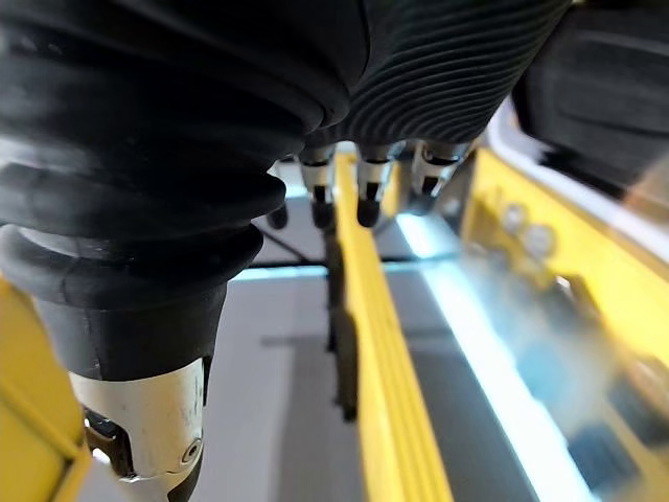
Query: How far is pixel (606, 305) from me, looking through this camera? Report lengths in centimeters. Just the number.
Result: 59.1
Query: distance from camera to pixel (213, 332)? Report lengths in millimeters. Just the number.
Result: 76
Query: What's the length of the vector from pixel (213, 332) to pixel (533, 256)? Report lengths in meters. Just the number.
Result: 0.891
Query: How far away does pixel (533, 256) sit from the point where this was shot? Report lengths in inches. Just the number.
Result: 31.0
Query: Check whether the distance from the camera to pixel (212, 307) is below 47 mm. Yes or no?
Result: No.
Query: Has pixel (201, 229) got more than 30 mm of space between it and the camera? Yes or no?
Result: Yes.
